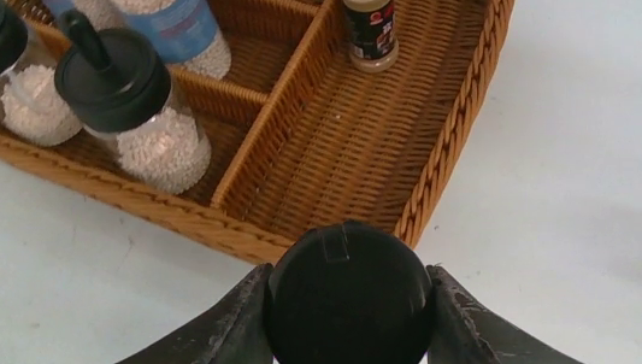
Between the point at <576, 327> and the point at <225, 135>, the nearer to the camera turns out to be the point at <576, 327>.
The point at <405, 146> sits 15.1in from the camera.
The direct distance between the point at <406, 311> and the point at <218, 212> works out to 8.9in.
